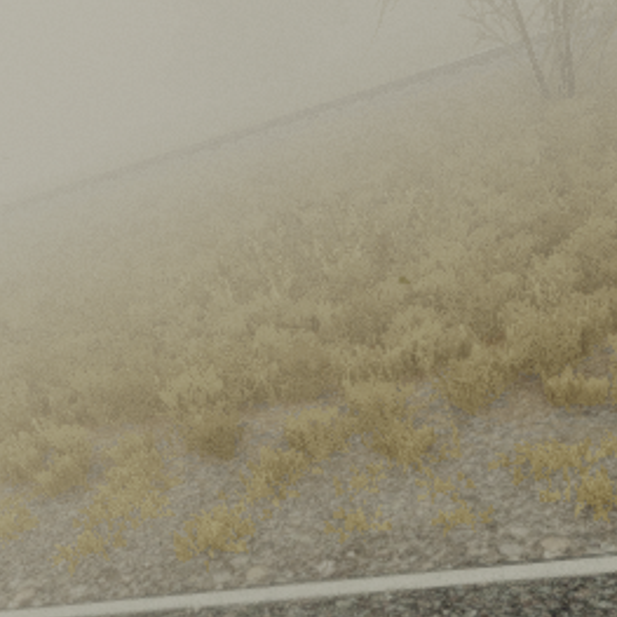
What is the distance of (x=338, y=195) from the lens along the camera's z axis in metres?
15.0

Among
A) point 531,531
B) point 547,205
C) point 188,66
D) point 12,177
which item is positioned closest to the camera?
point 531,531

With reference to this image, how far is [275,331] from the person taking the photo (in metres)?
9.28

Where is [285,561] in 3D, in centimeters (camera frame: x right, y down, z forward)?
(-17, 187, 532)

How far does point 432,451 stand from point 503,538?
1417mm

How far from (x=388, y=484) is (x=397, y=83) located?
25828 mm

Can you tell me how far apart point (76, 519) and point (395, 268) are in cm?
600

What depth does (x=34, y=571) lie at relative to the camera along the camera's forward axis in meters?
5.91

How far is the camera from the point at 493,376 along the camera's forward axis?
7.33 meters

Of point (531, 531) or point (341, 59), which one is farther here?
point (341, 59)

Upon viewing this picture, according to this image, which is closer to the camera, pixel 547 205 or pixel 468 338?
pixel 468 338

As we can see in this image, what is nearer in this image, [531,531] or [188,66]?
[531,531]

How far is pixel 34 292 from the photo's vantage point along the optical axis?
1572 cm

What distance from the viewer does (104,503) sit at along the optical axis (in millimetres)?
6811

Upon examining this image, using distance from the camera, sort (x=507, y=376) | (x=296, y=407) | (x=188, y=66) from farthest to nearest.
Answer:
(x=188, y=66) → (x=296, y=407) → (x=507, y=376)

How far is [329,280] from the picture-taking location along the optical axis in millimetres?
11218

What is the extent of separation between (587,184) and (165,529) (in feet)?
29.2

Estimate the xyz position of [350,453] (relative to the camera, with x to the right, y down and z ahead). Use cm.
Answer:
(36, 132, 670)

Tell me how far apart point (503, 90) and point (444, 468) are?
19347 mm

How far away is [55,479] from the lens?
717cm

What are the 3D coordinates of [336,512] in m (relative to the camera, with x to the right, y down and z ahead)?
(0.21, 1.59, 5.74)
